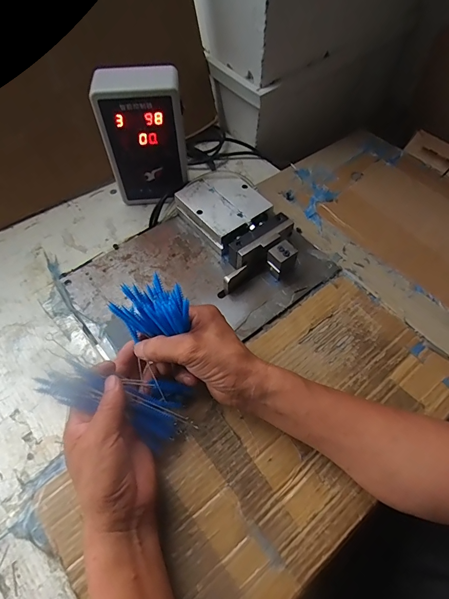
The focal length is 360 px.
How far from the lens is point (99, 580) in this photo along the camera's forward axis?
278 millimetres

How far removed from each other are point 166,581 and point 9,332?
1.111 ft

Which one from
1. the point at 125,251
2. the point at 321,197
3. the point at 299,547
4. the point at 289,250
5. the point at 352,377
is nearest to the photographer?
the point at 299,547

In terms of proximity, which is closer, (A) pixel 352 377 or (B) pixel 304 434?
(B) pixel 304 434

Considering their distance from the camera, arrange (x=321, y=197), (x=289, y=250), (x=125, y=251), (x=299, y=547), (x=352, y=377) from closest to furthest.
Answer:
(x=299, y=547) → (x=352, y=377) → (x=289, y=250) → (x=125, y=251) → (x=321, y=197)

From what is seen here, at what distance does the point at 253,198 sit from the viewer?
0.519 m

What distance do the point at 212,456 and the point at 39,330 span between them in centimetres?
27.2

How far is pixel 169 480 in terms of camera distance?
0.365m

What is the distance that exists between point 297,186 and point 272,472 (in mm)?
438

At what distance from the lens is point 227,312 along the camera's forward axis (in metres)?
0.463

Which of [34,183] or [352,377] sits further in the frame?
[34,183]

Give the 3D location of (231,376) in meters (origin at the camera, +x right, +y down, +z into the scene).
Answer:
(0.007, 0.070, 0.331)

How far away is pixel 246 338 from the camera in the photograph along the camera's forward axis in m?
0.445

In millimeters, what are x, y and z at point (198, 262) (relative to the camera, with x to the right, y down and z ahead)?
(-36, -52, 508)

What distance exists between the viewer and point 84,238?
1.802ft

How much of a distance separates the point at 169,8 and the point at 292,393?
61.6 cm

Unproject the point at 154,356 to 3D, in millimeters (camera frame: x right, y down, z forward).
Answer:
(-65, 53, 338)

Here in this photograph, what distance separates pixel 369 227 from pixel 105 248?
1.309 feet

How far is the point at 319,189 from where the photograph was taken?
59.3 centimetres

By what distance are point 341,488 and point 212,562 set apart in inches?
5.55

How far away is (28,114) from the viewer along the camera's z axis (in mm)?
530

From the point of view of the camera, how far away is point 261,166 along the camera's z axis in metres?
0.640

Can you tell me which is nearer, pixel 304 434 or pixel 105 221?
pixel 304 434
